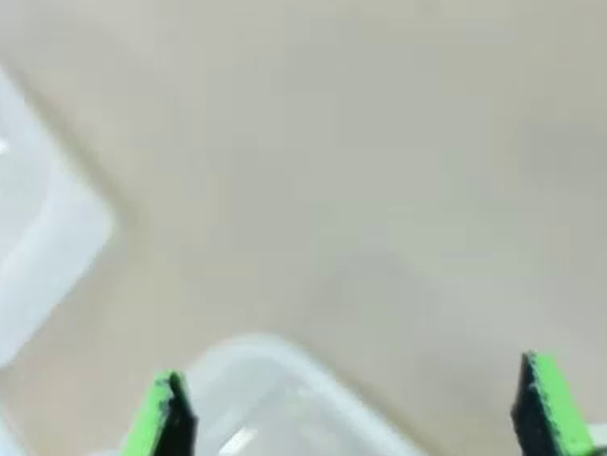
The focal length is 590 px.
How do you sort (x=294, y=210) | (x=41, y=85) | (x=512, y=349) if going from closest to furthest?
1. (x=512, y=349)
2. (x=294, y=210)
3. (x=41, y=85)

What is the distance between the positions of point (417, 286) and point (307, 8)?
0.767ft

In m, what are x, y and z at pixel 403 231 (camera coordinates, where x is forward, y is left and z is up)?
(0.386, -0.066, -0.002)

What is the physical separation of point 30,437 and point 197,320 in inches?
7.05

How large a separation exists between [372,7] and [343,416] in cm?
30.1

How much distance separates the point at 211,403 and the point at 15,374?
0.180 metres

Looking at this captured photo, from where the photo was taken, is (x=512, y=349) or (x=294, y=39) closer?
(x=512, y=349)

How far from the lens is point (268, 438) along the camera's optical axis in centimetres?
37.4

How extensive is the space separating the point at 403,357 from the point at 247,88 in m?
0.229

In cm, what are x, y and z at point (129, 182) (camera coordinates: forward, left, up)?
(44.7, 13.6, 3.5)

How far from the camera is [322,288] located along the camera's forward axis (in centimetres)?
39.0

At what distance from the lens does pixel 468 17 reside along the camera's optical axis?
0.414 metres

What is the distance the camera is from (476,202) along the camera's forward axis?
379mm

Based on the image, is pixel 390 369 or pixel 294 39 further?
pixel 294 39

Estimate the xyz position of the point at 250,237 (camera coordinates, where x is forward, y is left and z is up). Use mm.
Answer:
(411, 37, -7)

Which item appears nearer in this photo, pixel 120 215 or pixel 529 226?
pixel 529 226

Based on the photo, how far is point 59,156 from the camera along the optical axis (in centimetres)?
47.0

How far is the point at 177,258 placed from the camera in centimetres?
42.1

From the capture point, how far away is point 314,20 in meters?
0.442

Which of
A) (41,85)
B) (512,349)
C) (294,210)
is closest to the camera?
(512,349)

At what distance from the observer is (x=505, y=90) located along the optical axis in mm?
393

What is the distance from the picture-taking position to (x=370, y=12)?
17.04 inches

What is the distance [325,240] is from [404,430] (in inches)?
5.35
